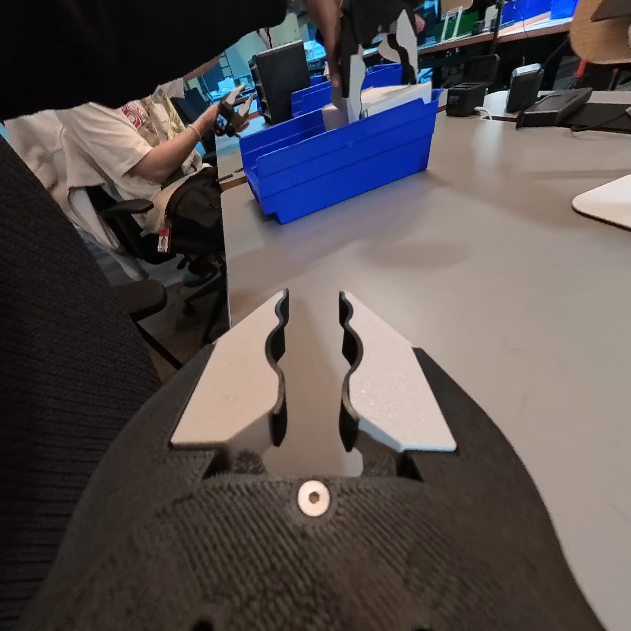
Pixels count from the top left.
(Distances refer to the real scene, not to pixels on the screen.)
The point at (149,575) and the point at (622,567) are 18.0cm apart.
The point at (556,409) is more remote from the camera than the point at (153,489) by 10.1cm.
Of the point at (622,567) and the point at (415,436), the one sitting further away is the point at (622,567).
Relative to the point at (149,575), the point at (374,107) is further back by 33.2cm.
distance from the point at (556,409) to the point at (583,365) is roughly 4.0cm
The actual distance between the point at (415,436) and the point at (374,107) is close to 45.0cm.
